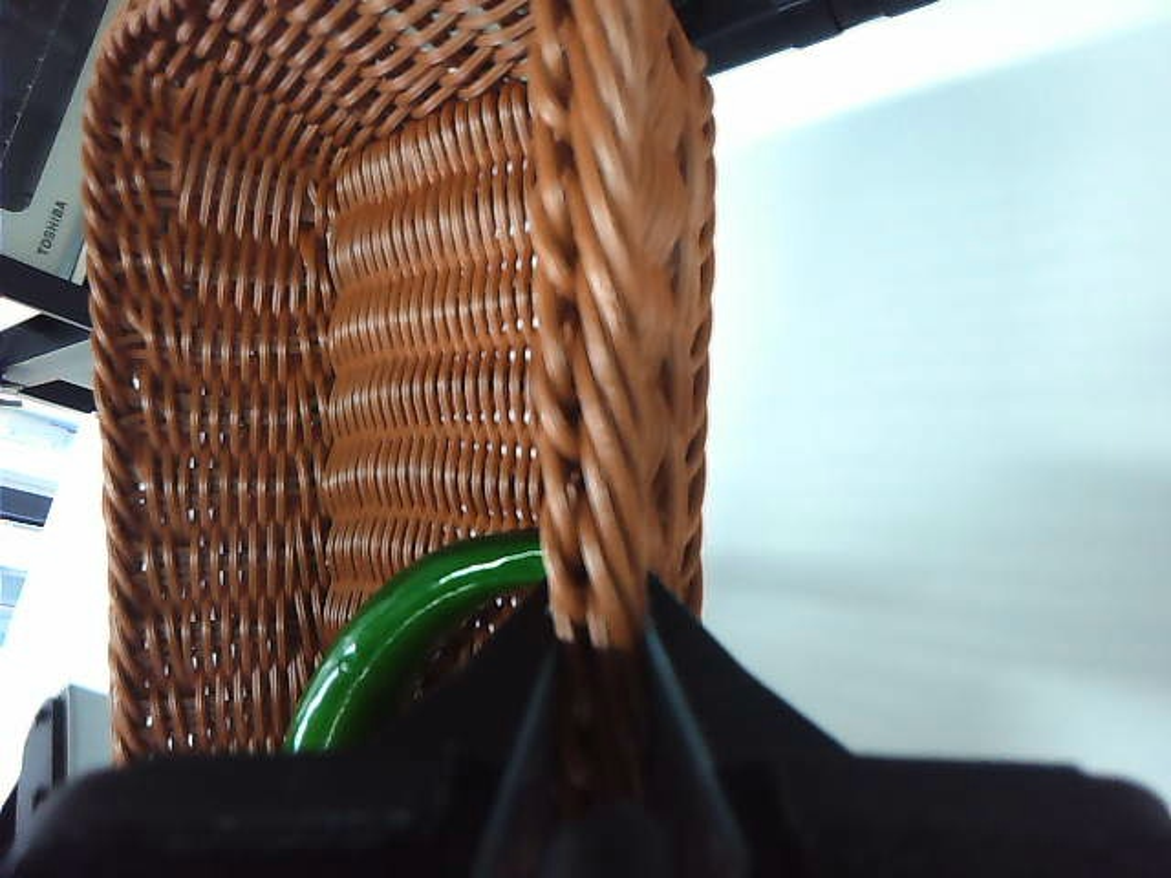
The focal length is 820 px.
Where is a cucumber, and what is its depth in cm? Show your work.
Position in the image: (396, 631)
Endpoints: (285, 739), (520, 532)
Size in the image = √((520 − 285)² + (739 − 532)²) = 313 px
Physical size ≈ 6.7 cm
Depth = focal length × physical size / size in the image = 820 × 6.7 / 313 = 17.6 cm
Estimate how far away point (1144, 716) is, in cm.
24.3
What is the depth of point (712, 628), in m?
0.347
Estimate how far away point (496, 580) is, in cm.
17.4
